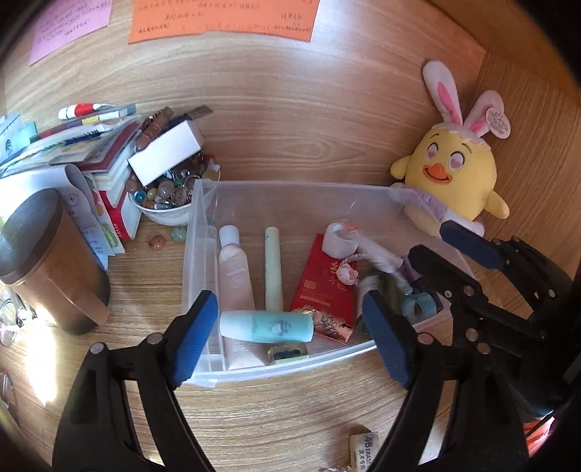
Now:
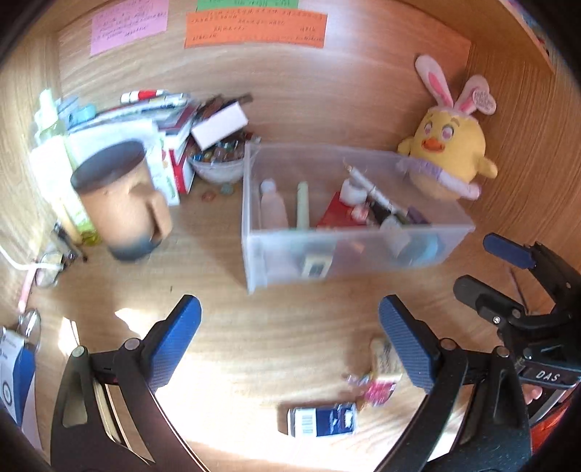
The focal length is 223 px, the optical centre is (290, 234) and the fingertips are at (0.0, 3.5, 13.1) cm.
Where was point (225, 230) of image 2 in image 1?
[177, 294]
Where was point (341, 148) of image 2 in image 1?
[323, 184]
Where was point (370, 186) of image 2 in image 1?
[361, 237]
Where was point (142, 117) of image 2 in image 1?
[58, 160]
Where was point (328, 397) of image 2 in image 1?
out of view
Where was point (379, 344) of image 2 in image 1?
[360, 440]
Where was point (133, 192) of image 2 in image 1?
[52, 278]
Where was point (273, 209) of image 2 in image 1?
[233, 271]
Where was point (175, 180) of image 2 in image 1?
[115, 227]
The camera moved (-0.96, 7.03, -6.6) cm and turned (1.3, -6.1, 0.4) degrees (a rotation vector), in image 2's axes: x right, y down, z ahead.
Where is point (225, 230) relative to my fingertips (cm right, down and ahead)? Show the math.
Match in image 1: (177, 294)
Lens distortion: too large to triangulate
Depth ≈ 26.3 cm
Right of the camera ≈ -7.9 cm
Down from the camera ≈ -0.5 cm
Offset = (right, down, depth) − fingertips = (-7.9, -0.5, 26.3) − (0.0, 3.5, 13.1) = (-7.9, -4.0, 13.2) cm
Between the fingers? no
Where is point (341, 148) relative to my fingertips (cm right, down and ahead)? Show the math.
Match in image 1: (323, 184)
Lens distortion: too large to triangulate
Depth ≈ 28.2 cm
Right of the camera ≈ 6.9 cm
Down from the camera ≈ -11.7 cm
Offset = (right, down, depth) − fingertips = (6.9, -11.7, 28.2) − (0.0, 3.5, 13.1) = (6.9, -15.2, 15.1) cm
Between the fingers? no
